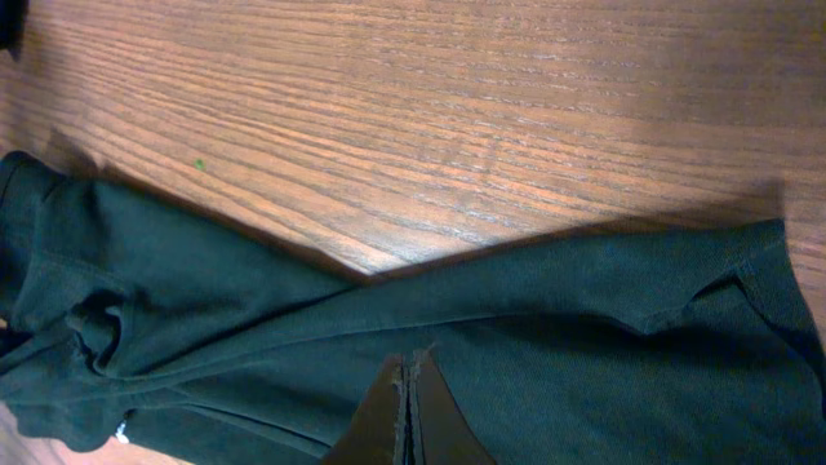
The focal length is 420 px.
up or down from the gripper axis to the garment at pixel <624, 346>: Down.
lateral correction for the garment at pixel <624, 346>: Right.
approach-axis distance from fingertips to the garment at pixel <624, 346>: 3.6 inches.
